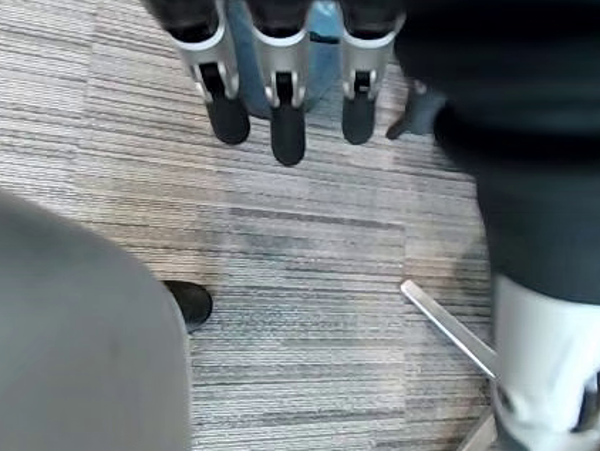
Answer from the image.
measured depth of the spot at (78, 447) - 11.6cm
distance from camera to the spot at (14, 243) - 11.6cm
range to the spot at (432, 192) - 67.9cm
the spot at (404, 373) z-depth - 62.0cm
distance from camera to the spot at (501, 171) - 5.9cm
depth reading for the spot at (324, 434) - 57.8cm
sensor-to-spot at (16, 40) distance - 55.5cm
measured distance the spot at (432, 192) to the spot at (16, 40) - 60.0cm
